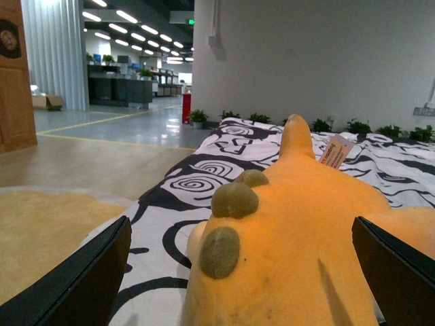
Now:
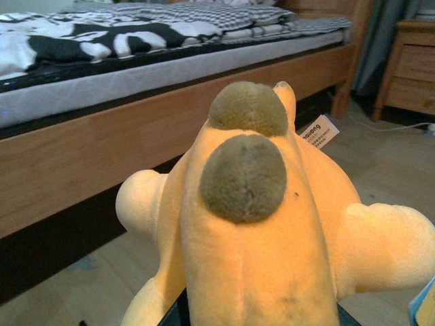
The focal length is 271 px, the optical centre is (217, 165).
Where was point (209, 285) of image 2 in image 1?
moved
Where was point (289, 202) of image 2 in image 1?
moved
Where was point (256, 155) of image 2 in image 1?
moved
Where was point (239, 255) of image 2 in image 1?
moved
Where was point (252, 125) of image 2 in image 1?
moved
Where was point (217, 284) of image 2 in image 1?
moved
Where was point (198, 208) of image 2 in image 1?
moved
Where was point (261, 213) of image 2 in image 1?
moved
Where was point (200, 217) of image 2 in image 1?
moved
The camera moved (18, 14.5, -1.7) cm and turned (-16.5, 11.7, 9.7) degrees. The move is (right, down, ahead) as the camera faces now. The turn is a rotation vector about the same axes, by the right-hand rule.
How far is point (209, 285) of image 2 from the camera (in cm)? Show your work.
Match in image 1: it moved, so can't triangulate
Estimated depth ≈ 6.6 cm
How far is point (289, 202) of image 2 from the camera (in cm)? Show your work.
Match in image 1: it moved, so can't triangulate
Estimated depth ≈ 7.2 cm
